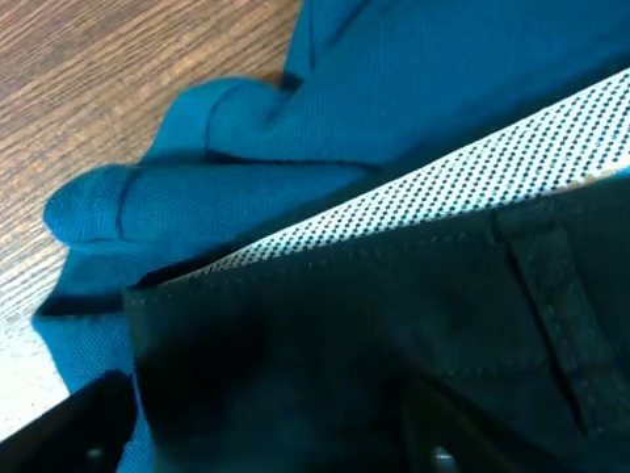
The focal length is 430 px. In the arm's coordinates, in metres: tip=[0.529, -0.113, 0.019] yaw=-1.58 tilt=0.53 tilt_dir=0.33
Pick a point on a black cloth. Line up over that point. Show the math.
Black cloth: pixel (525, 296)
Spot straight below the gripper: (270, 387)
Error right in the picture ~ 0.055 m
Error up in the picture ~ 0.023 m
Picture right, in the arm's axes = (cos(yaw), sin(yaw)) = (cos(-1.58), sin(-1.58)) = (-0.009, -1.000)
Picture up, in the arm's axes = (-sin(yaw), cos(yaw)) = (1.000, -0.009)
Move = error right * picture right + error up * picture up = 0.055 * (-0.009, -1.000) + 0.023 * (1.000, -0.009) = (0.023, -0.055) m
Goal = tip + move = (0.529, -0.113) + (0.023, -0.055) = (0.552, -0.168) m
Distance to move = sqrt(0.023**2 + (-0.055)**2) = 0.060 m
Lined up before moving (within 0.02 m)? 0.060 >= 0.02, so no
